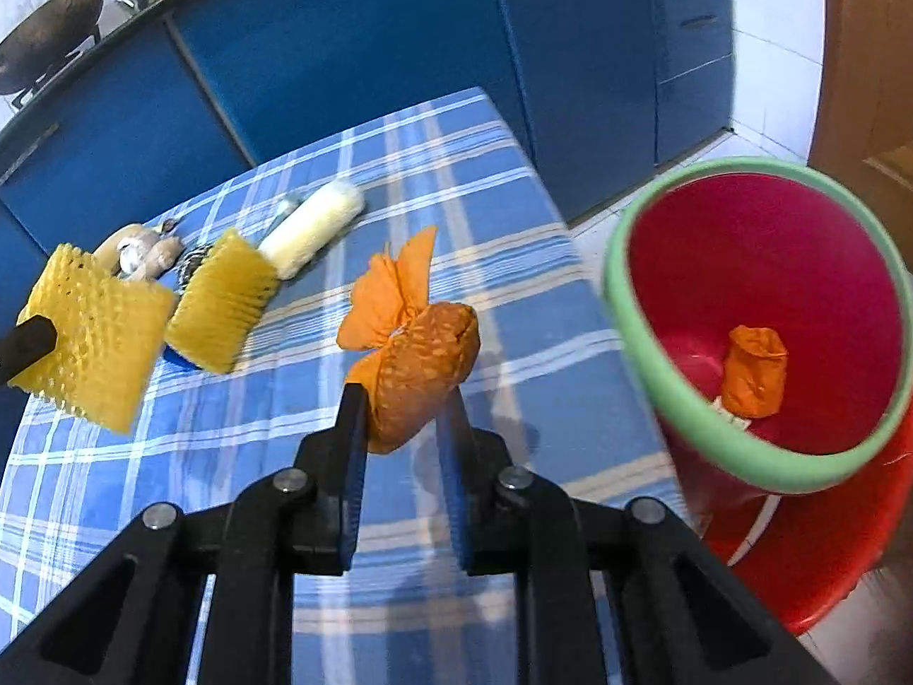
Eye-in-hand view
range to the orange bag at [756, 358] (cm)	30.4
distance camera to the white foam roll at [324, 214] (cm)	30.6
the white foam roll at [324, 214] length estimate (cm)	8.3
